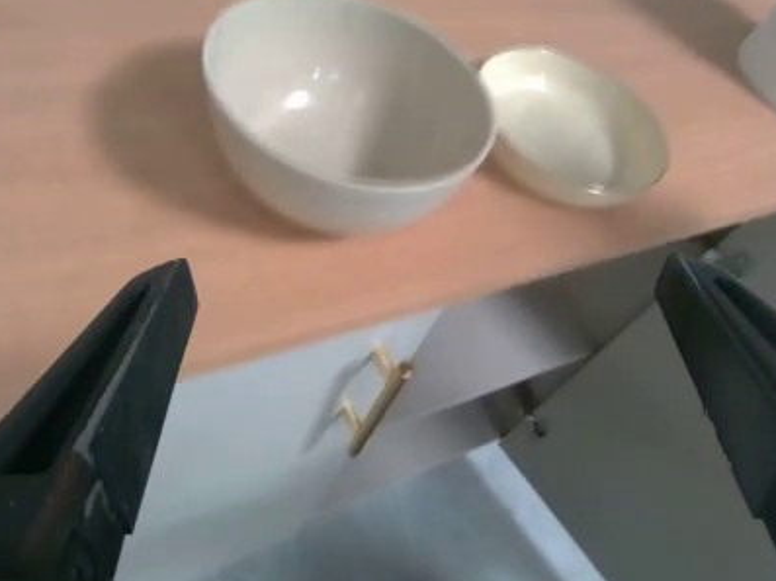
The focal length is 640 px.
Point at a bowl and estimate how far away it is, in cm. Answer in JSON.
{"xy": [352, 114], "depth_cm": 37.0}
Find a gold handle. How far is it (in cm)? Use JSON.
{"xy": [395, 372], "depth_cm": 40.1}
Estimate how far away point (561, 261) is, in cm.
36.4
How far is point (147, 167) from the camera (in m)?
0.313
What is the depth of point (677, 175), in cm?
46.4
